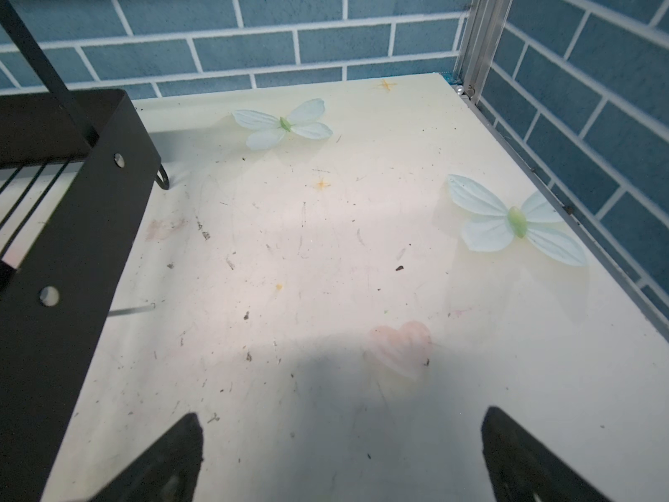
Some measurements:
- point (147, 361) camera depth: 6 inches
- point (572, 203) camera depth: 12 inches
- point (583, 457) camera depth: 5 inches
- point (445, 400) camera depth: 6 inches
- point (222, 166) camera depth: 11 inches
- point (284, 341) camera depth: 7 inches
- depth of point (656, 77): 8 inches
